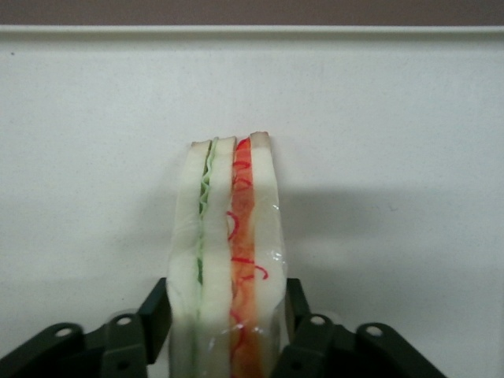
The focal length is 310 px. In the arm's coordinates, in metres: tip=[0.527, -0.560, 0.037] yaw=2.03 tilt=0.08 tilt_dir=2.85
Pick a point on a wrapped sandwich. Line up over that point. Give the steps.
Wrapped sandwich: pixel (231, 268)
Where the gripper would land: (231, 290)
Error right in the picture ≈ 0.001 m
Error up in the picture ≈ 0.024 m
Picture right, in the arm's axes = (cos(yaw), sin(yaw)) = (cos(2.03), sin(2.03)) = (-0.443, 0.896)
Picture up, in the arm's axes = (-sin(yaw), cos(yaw)) = (-0.896, -0.443)
Move = error right × picture right + error up × picture up = 0.001 × (-0.443, 0.896) + 0.024 × (-0.896, -0.443) = (-0.022, -0.010) m
New position = tip + move = (0.527, -0.560) + (-0.022, -0.010) = (0.505, -0.570) m
Length of the move = √((-0.022)² + (-0.010)²) = 0.024 m
Lined up to begin with (within 0.02 m)? 0.024 ≥ 0.02, so no
